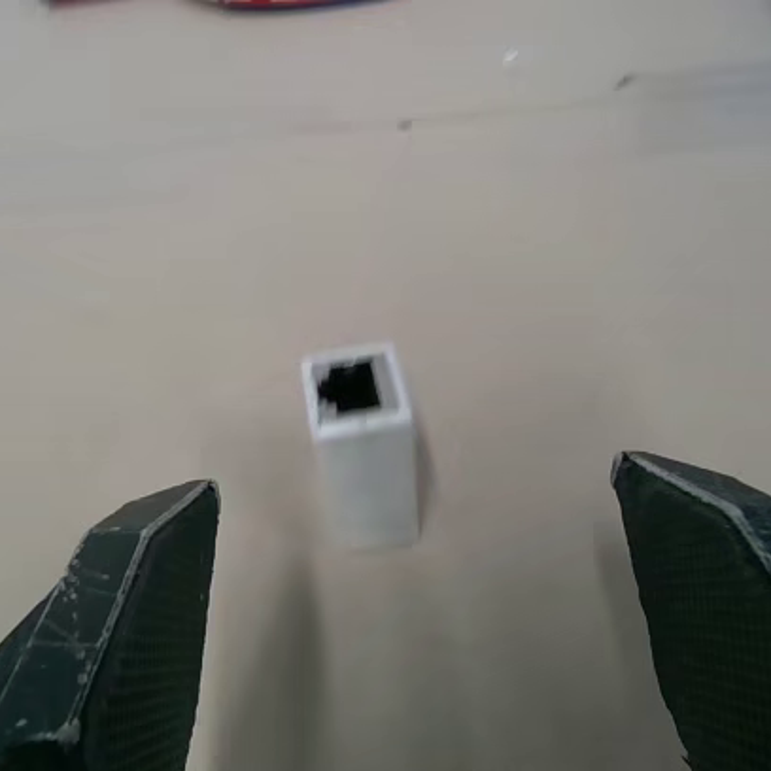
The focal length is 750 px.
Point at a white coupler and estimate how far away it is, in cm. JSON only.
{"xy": [363, 439], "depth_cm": 10.7}
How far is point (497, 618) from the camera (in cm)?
11.7
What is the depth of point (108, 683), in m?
0.062
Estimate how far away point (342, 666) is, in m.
0.116
